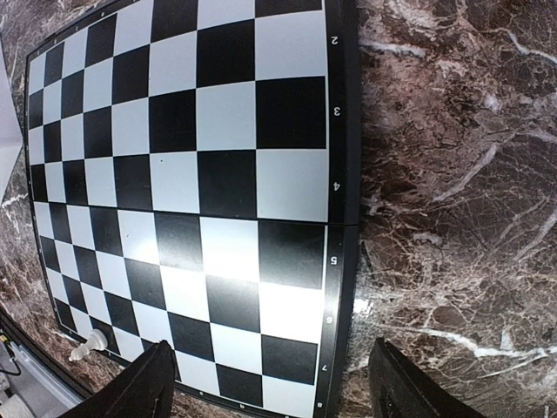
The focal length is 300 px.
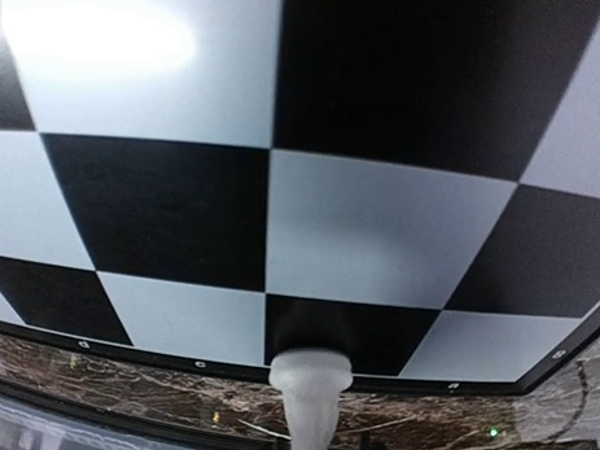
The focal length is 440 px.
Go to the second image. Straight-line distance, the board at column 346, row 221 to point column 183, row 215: 0.9 inches.
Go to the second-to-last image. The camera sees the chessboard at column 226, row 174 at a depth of 5.5 inches.
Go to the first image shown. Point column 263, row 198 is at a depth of 5.3 inches.
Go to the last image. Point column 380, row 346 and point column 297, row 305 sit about 0.9 inches from each other.
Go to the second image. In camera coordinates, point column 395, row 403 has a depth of 6.4 inches.
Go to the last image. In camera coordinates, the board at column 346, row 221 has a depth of 2.4 inches.
